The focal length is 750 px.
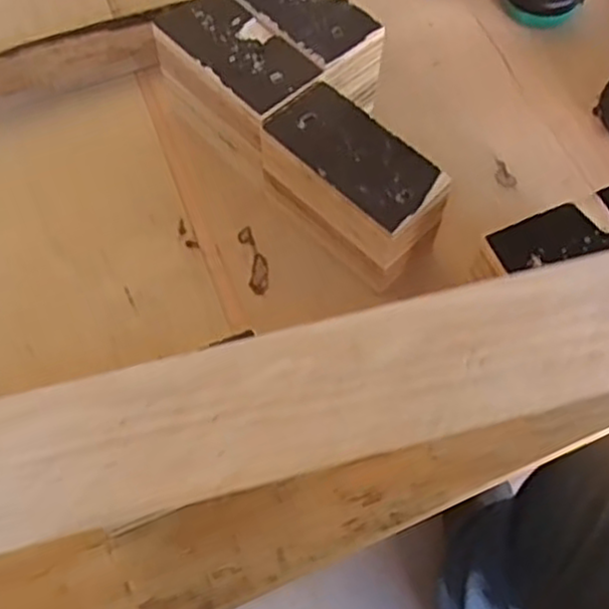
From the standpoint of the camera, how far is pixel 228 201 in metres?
0.567

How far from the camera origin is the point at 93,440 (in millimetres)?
301

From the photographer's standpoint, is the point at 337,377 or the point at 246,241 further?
the point at 246,241

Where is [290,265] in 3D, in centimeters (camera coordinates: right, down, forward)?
(-1.0, -2.8, 54.2)

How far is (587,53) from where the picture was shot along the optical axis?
24.85 inches

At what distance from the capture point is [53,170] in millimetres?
575

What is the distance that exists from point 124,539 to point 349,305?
0.215 m

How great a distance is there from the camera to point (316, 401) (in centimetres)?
31.6

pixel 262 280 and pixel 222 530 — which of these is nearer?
pixel 222 530

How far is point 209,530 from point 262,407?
0.157 m

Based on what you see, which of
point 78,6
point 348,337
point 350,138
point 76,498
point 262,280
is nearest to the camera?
point 76,498

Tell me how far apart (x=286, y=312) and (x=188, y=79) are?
0.599ft

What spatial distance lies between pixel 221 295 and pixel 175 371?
0.220 metres

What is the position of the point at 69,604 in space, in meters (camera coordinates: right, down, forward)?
(-0.130, 0.167, 0.416)

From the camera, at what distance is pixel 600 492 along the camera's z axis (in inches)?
22.51

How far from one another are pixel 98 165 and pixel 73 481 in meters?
0.344

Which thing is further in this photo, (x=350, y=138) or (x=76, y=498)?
(x=350, y=138)

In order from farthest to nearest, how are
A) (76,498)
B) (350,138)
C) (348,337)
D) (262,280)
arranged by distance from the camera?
1. (262,280)
2. (350,138)
3. (348,337)
4. (76,498)

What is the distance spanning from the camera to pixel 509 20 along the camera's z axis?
2.101 feet

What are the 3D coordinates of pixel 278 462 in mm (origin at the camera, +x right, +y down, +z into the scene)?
(-11, 65, 308)

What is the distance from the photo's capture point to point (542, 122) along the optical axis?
23.90 inches

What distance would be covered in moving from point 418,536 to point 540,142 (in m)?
0.578

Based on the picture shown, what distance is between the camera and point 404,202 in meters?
0.465
